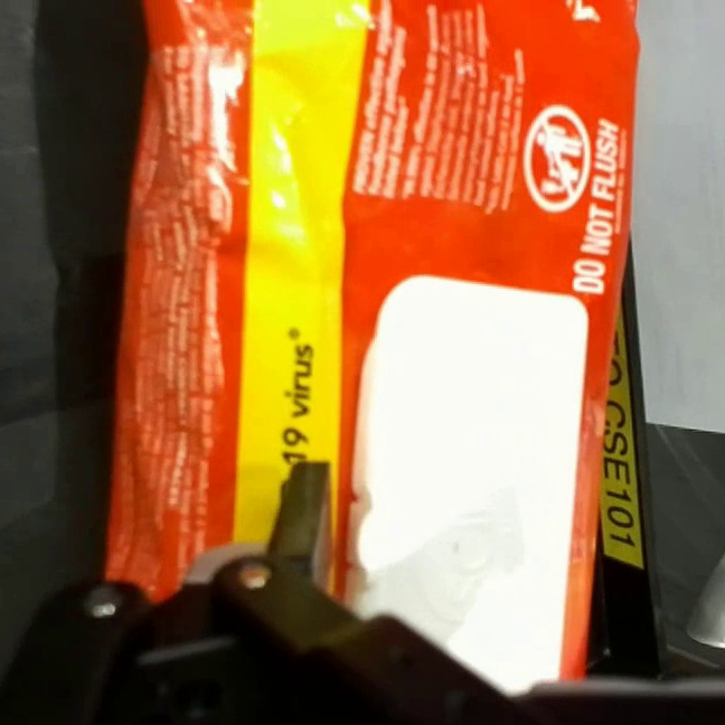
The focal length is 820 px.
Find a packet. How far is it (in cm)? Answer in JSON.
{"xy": [378, 225], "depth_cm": 17.0}
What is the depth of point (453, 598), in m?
0.18
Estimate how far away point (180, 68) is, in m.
0.15
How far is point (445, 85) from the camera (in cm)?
17.3
